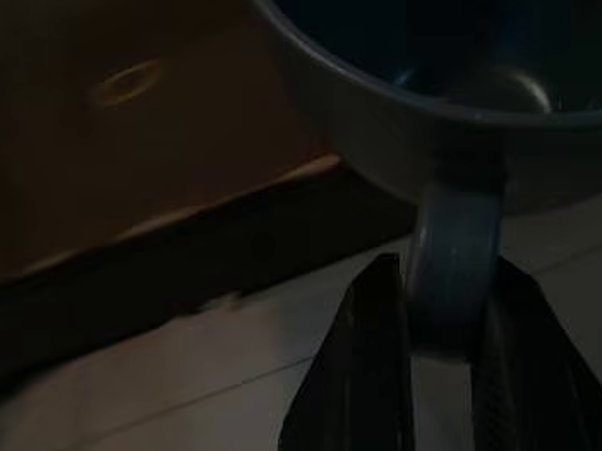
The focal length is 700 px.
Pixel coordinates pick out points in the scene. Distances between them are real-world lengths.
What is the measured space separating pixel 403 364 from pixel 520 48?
109 mm

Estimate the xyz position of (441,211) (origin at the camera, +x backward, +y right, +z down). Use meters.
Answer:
(-0.094, 0.019, -0.002)

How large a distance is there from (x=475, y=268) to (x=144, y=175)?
0.24 m

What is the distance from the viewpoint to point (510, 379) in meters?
0.08

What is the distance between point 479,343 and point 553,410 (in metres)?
0.02

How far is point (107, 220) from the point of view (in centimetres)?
29.6

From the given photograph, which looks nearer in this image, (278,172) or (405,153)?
(405,153)

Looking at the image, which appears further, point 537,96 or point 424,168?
point 537,96

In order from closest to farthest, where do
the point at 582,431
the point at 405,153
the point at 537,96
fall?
1. the point at 582,431
2. the point at 405,153
3. the point at 537,96

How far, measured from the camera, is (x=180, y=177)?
30.5 centimetres

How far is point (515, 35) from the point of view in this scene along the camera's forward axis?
0.528 ft

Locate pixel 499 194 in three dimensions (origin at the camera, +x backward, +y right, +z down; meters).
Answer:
(-0.097, 0.028, -0.004)

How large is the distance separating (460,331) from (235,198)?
20.1cm

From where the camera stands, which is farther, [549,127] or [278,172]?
[278,172]

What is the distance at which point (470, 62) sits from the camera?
16.6 cm

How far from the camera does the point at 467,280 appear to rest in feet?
0.29

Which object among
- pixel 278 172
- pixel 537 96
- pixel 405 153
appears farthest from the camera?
pixel 278 172

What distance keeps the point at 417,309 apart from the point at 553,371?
19 mm

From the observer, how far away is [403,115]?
0.291 feet

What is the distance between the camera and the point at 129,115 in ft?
1.20

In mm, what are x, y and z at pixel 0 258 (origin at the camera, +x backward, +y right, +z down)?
(-297, -123, 13)

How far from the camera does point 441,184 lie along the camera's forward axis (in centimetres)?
9.9
